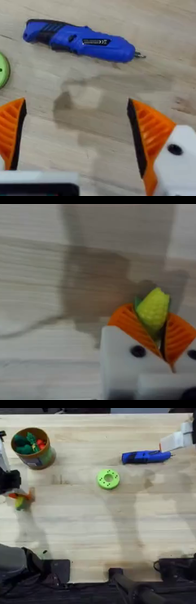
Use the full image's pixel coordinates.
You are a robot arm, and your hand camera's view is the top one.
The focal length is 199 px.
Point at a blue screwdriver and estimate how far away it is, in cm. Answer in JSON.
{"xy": [79, 40], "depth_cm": 34.9}
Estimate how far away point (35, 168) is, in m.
0.402
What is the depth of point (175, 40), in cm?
38.9
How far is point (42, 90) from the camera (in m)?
0.396
